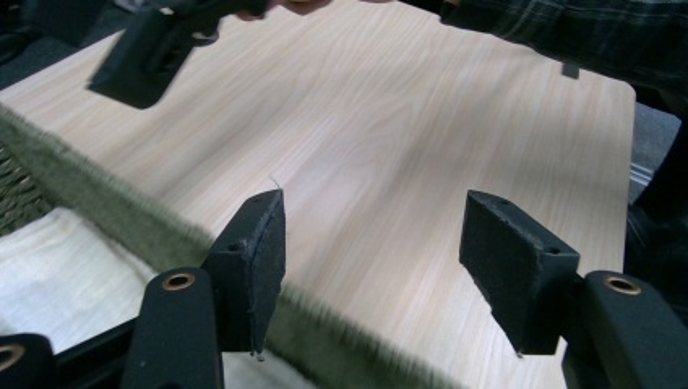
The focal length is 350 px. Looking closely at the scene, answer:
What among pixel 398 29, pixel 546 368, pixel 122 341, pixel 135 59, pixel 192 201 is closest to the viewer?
pixel 122 341

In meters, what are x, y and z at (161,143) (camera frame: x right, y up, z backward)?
(-0.175, 0.049, -0.336)

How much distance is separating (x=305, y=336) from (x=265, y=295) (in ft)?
0.32

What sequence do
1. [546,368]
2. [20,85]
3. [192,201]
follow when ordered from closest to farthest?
[546,368] < [192,201] < [20,85]

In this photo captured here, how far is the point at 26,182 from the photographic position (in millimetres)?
263

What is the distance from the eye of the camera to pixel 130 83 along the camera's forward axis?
0.14 m

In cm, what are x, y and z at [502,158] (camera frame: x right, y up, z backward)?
(16.4, 3.8, -36.5)

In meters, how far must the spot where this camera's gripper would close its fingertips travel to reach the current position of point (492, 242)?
0.04

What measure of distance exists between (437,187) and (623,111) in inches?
11.40

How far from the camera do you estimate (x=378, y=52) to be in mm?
458

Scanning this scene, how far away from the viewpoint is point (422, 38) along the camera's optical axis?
1.599ft

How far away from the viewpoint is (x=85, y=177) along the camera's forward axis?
0.18 metres

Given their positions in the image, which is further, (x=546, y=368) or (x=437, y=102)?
(x=437, y=102)

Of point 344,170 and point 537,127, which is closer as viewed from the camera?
point 344,170

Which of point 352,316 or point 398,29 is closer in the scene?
point 352,316

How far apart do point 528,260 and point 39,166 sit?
10.63 inches

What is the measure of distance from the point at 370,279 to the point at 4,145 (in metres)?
0.27

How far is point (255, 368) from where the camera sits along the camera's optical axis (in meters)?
0.23

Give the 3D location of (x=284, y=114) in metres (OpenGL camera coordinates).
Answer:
(-0.063, 0.086, -0.375)

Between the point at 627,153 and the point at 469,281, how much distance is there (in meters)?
0.26

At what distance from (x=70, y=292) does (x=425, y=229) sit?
0.27 metres

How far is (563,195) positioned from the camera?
0.34 m

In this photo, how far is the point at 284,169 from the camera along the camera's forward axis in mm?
331

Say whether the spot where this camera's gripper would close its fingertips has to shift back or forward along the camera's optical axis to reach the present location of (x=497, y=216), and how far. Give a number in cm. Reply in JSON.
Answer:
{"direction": "back", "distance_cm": 2.8}

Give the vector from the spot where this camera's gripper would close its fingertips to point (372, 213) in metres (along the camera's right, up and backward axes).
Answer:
(0.015, -0.009, -0.199)

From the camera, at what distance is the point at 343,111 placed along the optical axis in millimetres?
385

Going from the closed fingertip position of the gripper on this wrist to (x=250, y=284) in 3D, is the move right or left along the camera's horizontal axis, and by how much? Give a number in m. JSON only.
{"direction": "left", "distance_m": 0.028}
